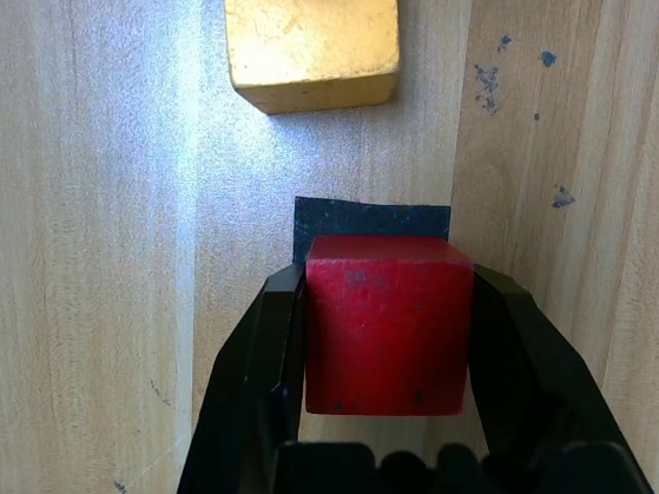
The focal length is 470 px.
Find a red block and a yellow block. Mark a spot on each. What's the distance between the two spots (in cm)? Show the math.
Red block: pixel (388, 297), depth ≈ 11.1 cm
Yellow block: pixel (311, 38), depth ≈ 10.3 cm
Gap in the image plane ≈ 6.1 cm
Depth gap = 11.1 − 10.3 = 0.8 cm
Distance = √(gap in the image plane² + depth gap²) = √(6.1² + 0.8²) = 6.2 cm
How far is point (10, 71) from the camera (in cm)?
14.5
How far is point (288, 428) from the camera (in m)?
0.086
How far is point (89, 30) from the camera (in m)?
0.142
